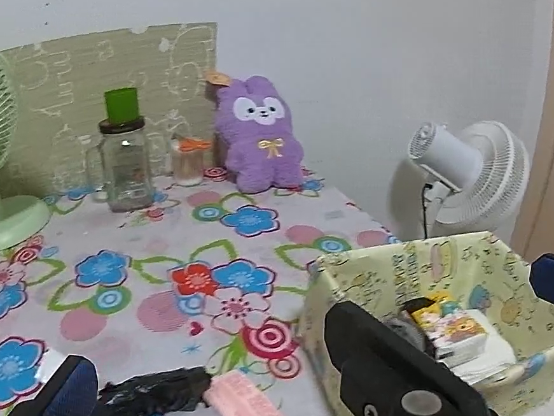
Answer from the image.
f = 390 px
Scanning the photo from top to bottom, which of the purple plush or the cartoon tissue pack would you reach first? the purple plush
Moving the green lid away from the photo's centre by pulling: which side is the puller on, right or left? left
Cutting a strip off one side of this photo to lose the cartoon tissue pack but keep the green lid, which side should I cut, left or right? right
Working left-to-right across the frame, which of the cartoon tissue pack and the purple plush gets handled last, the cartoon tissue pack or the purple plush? the cartoon tissue pack
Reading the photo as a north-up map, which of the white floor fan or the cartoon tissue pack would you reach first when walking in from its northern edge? the white floor fan
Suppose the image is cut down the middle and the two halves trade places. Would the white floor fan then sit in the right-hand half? no
